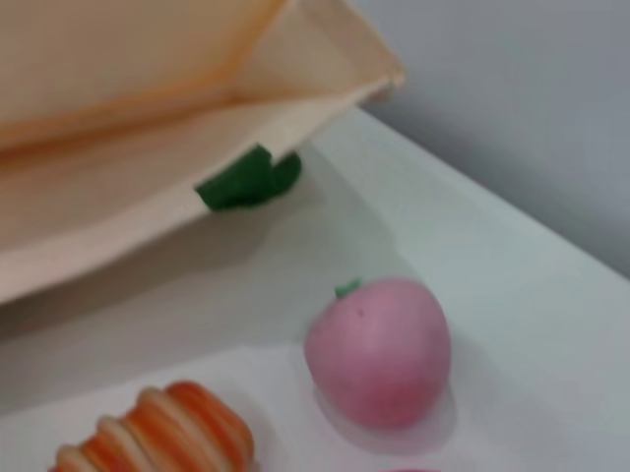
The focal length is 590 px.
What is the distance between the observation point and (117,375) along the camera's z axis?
0.284m

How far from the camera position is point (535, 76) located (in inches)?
15.55

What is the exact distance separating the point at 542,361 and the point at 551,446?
0.047m

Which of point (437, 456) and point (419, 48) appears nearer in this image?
point (437, 456)

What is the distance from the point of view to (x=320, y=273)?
1.115 feet

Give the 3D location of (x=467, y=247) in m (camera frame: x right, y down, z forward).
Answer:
(0.088, 0.006, 0.360)

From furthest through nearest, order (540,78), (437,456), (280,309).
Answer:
1. (540,78)
2. (280,309)
3. (437,456)

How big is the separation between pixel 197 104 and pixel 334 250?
0.158 m

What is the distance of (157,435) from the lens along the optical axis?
215mm

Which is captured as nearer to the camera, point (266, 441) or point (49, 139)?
point (266, 441)

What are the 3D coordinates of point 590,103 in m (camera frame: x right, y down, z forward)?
(0.165, -0.082, 0.371)

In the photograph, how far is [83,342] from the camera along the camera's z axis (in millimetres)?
299

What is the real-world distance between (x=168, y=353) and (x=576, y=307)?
0.700ft

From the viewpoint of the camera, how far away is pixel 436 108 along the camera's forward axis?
1.586 feet

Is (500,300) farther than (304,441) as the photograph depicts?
Yes

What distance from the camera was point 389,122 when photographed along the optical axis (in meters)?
0.538

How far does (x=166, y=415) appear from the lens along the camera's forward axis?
0.221 m

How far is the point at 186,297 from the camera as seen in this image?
32.4 cm

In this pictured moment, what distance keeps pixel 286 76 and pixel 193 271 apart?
0.142 metres

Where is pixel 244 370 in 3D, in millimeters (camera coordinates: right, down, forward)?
(-37, 64, 286)

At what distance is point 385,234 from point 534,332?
0.347 ft

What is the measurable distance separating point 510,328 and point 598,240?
13.7 centimetres

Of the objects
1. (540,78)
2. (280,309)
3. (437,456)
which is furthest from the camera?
(540,78)
